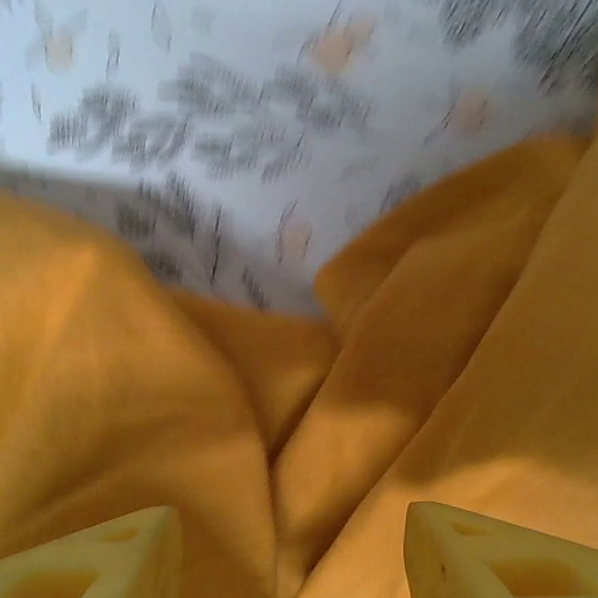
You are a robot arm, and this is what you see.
<question>need the TCP aimed at the cloth near (508, 361), camera frame up or down?</question>
<answer>up</answer>
<question>gripper pushed 3 in where it points... still short of the cloth near (508, 361)? (Y/N)</question>
<answer>N</answer>
<question>How far does the cloth near (508, 361) sit to either side of the jaws in inches?</question>
<answer>right by 2.1 in</answer>
